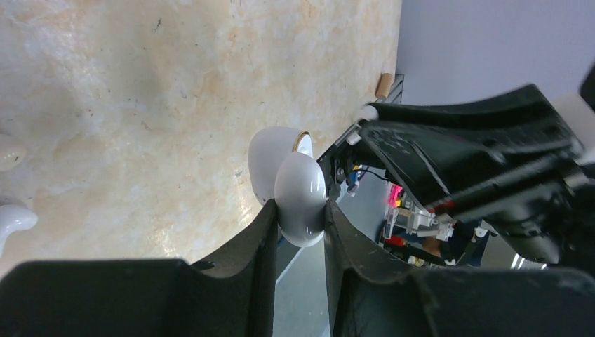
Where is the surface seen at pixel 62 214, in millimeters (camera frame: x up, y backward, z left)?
(-28, -183, 147)

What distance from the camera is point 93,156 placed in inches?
7.51

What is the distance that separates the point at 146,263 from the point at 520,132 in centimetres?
21.6

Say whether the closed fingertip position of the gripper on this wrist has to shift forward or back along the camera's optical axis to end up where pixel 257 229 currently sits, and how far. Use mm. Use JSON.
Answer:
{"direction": "back", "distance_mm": 46}

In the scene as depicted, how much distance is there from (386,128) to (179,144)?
0.16 m

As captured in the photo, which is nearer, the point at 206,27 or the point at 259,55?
the point at 206,27

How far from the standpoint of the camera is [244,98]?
0.30 metres

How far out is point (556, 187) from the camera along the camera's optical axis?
0.18 meters

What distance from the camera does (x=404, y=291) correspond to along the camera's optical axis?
0.141ft

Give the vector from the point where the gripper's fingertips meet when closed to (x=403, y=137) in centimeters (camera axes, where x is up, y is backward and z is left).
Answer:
(4.1, -5.7, -6.9)

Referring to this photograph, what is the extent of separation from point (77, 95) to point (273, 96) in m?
0.20

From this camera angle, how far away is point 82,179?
189mm

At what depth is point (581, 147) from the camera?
17.3 centimetres

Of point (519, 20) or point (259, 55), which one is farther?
point (519, 20)

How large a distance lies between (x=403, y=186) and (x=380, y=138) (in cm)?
4.5

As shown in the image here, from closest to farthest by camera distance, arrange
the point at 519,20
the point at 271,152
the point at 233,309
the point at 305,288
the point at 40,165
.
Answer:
the point at 233,309, the point at 271,152, the point at 40,165, the point at 305,288, the point at 519,20

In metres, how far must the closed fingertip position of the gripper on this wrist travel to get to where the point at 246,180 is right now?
0.19

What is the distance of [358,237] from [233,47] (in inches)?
9.05

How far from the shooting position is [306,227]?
0.13 metres

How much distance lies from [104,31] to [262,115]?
168mm

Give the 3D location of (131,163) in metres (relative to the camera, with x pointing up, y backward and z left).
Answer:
(0.003, -0.214, 0.122)

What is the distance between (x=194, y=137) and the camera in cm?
25.8

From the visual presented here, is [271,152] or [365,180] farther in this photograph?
[365,180]

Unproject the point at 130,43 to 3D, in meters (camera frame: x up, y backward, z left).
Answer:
(0.080, -0.194, 0.111)

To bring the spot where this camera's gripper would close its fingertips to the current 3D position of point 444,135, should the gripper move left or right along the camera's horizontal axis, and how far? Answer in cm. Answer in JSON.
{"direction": "right", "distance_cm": 9.2}

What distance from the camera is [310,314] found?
2.000 ft

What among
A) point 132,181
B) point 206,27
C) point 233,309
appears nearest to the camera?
point 233,309
